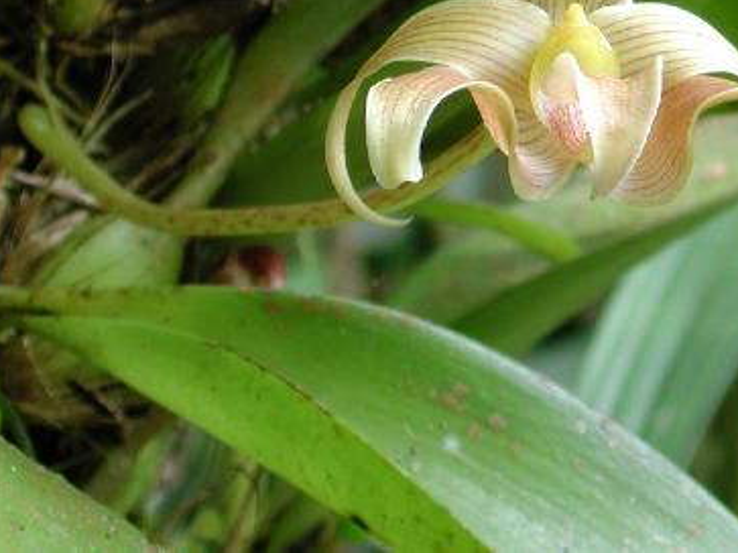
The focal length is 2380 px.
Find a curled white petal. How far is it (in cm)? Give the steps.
Location: (468, 39)
Endpoints: (362, 64), (547, 33)
Size in the image = sqrt((547 - 362)^2 + (64 - 33)^2) = 188 px
True size: about 1.9 cm
Depth = focal length * true size / size in the image = 2380 * 1.9 / 188 = 24.1 cm
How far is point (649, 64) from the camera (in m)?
0.238
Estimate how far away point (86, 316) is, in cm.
27.6
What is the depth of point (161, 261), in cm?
29.6
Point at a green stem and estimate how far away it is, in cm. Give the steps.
Location: (230, 218)
Endpoints: (27, 137), (482, 157)
Size in the image = sqrt((482 - 27)^2 + (157 - 137)^2) = 455 px
True size: about 5.2 cm
Depth = focal length * true size / size in the image = 2380 * 5.2 / 455 = 27.2 cm
